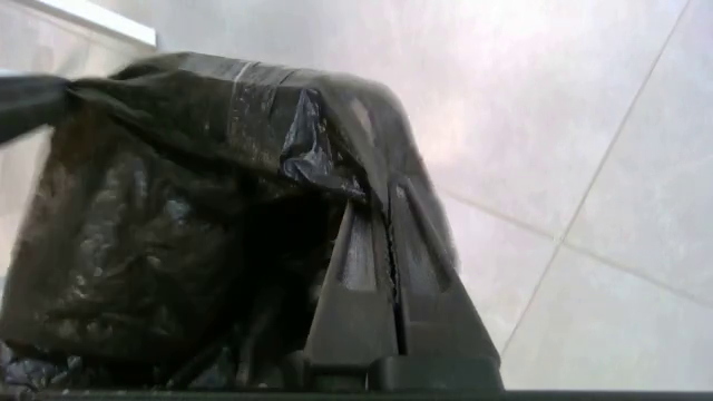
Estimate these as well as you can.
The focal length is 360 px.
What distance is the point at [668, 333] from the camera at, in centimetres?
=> 29.3
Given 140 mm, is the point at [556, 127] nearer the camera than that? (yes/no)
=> No.
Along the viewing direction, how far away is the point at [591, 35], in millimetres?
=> 324
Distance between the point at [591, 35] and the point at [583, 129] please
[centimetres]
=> 8.6
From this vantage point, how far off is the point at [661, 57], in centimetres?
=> 30.2
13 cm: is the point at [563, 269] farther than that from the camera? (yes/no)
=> Yes.
